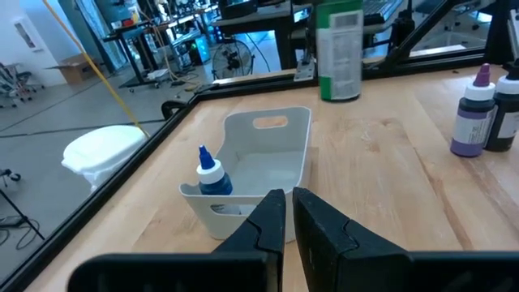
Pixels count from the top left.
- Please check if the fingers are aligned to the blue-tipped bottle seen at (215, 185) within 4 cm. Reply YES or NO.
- NO.
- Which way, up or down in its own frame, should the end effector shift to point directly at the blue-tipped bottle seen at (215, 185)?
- Down.
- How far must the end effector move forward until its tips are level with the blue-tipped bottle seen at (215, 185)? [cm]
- 15.4 cm.
